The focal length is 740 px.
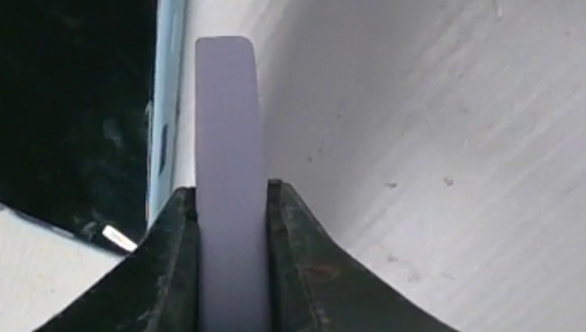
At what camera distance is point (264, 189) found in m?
0.125

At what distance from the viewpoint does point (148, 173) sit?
0.236 m

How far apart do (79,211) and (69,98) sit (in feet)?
0.157

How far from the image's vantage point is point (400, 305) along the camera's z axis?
0.087 meters

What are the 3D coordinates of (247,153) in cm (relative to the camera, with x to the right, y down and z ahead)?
(-0.8, -0.2, 12.8)

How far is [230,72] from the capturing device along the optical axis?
13.7 centimetres

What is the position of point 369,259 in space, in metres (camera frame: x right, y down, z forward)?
(0.023, 0.029, 0.239)

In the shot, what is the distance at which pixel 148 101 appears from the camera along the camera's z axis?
219mm

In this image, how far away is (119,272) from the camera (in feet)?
0.315

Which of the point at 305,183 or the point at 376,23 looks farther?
the point at 305,183

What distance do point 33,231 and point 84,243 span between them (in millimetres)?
35

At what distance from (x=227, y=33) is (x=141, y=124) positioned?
4.1cm

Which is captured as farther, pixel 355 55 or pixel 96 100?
pixel 96 100

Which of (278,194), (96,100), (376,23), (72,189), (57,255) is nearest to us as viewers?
(278,194)

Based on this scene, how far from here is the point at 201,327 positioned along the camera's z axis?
0.110 meters

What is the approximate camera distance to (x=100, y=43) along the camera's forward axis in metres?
0.211
